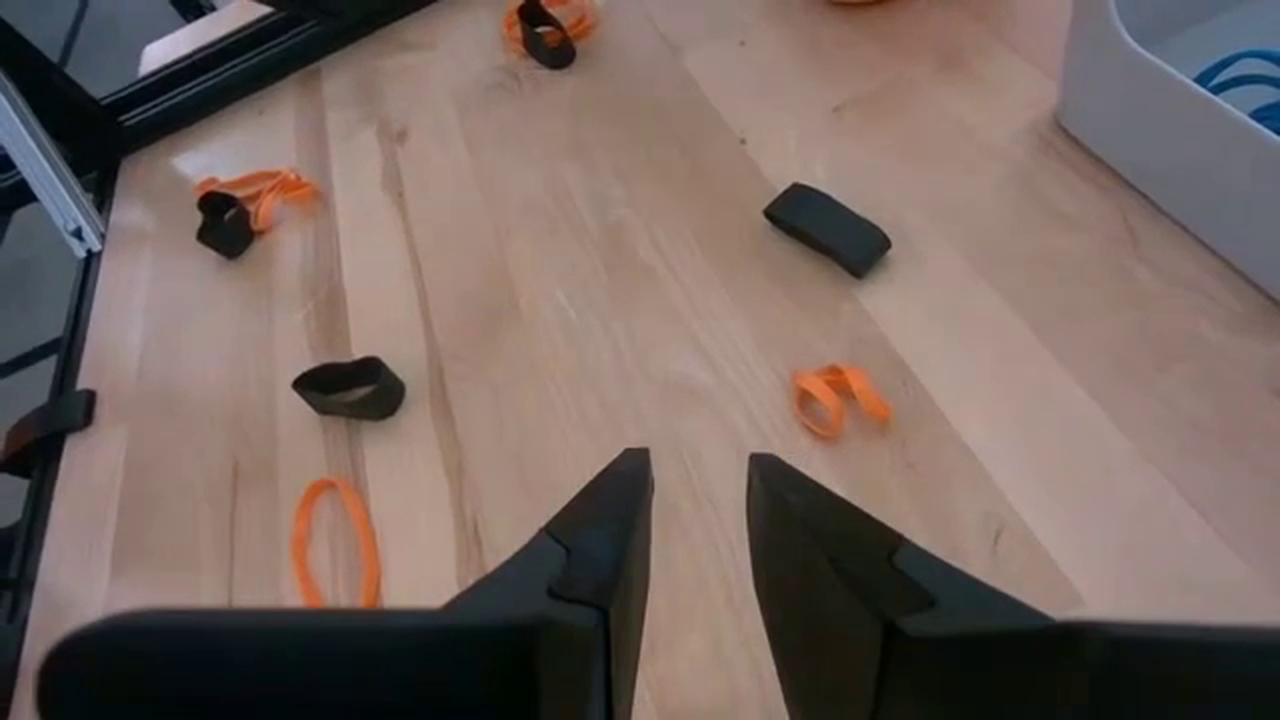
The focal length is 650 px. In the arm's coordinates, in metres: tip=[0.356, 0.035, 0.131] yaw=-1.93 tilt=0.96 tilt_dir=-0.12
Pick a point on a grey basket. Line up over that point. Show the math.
Grey basket: at (1181, 141)
Where the gripper would land: (808, 623)
Offset right in the image ≈ 0.156 m
Offset up in the image ≈ 0.150 m
Image right, in the arm's axes = (cos(yaw), sin(yaw)) = (cos(-1.93), sin(-1.93)) = (-0.352, -0.936)
Image up, in the arm's axes = (-sin(yaw), cos(yaw)) = (0.936, -0.352)
Move = offset right · image right + offset up · image up = 0.156 · (-0.352, -0.936) + 0.150 · (0.936, -0.352) = (0.085, -0.199) m
Goal = tip + move = (0.356, 0.035) + (0.085, -0.199) = (0.441, -0.164) m
Length of the move = √(0.085² + (-0.199)²) = 0.216 m
Lined up already (within 0.02 m)? 0.216 ≥ 0.02, so no
